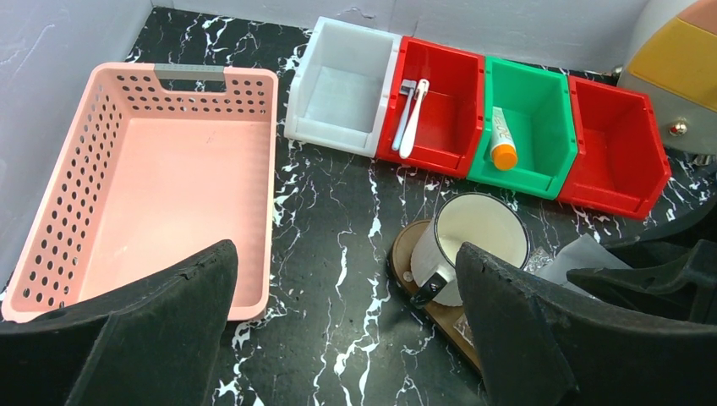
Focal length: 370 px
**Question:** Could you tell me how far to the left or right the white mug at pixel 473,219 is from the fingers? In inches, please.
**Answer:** Right by 4.5 in.

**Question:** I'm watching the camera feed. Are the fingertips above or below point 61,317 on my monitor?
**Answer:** Above.

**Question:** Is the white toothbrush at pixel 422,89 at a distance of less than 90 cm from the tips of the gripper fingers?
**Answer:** Yes.

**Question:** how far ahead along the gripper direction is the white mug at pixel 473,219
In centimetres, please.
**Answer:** 12.5 cm.

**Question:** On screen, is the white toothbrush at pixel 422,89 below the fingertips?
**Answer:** No.

